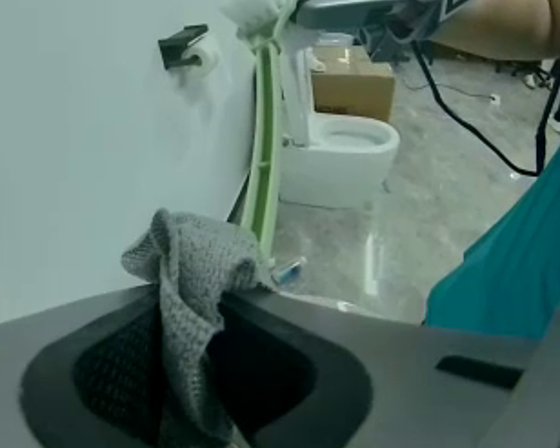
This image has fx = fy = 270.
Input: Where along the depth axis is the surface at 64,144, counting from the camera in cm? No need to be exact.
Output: About 41 cm.
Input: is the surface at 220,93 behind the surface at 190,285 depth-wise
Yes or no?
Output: Yes.
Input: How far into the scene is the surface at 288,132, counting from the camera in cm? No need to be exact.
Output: Roughly 131 cm from the viewpoint.
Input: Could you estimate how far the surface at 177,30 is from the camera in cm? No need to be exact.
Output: Depth: 67 cm.
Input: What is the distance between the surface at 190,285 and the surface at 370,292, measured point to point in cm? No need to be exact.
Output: approx 141 cm
